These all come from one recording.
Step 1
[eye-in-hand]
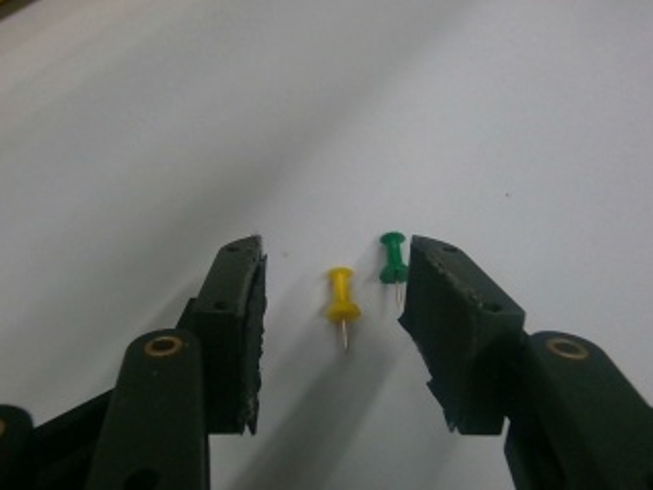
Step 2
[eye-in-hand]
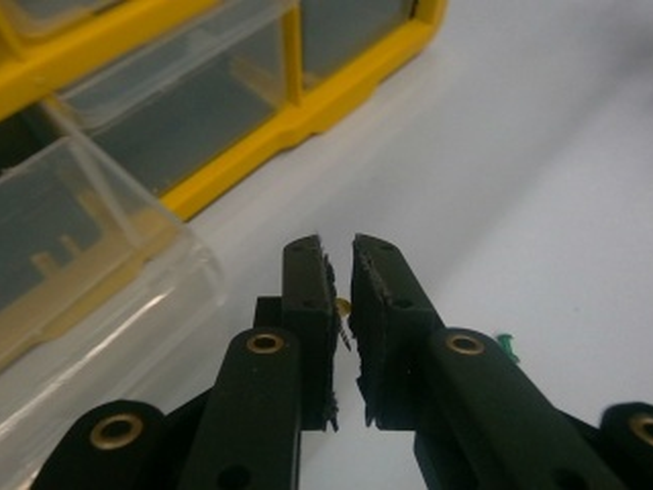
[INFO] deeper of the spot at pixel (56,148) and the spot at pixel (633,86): the spot at pixel (633,86)
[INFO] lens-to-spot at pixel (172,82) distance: 18.9 centimetres
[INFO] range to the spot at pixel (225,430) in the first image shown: 7.6 centimetres
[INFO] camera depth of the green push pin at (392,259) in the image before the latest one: 12.6 centimetres
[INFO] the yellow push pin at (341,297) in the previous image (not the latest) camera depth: 11.9 centimetres
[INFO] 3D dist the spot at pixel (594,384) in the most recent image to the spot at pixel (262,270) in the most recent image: 16.6 centimetres
